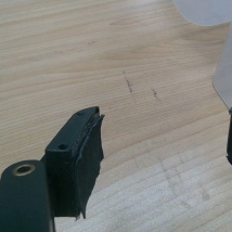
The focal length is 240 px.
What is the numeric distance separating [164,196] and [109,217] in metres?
0.041

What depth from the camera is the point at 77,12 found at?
0.301 meters

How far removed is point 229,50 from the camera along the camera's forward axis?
0.612 feet

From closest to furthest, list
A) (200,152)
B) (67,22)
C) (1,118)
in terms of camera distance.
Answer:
1. (200,152)
2. (1,118)
3. (67,22)

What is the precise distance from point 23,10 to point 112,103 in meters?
0.191

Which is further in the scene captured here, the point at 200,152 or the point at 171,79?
the point at 171,79

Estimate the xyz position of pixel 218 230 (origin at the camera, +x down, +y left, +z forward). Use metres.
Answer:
(0.078, -0.070, 0.155)

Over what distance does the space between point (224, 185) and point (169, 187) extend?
0.042 metres

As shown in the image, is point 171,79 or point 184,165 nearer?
point 184,165

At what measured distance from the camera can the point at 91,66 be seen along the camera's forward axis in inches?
9.75

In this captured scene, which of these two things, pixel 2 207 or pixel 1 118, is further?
pixel 1 118

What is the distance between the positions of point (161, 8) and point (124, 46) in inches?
3.46

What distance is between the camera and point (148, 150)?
0.629ft

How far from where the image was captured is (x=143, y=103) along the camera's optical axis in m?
0.218

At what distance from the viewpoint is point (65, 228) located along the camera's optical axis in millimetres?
165

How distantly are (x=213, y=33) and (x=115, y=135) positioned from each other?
0.176 metres

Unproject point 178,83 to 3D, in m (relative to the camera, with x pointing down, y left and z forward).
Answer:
(-0.032, -0.062, 0.227)

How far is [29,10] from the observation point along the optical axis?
1.011 feet

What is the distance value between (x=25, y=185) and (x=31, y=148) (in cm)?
14.4

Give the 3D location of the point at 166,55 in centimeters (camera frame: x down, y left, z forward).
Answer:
(-6.5, -5.5, 25.0)

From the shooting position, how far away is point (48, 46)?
0.884 ft

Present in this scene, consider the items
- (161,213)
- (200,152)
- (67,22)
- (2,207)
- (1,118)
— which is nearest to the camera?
(2,207)

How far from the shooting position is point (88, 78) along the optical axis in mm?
239
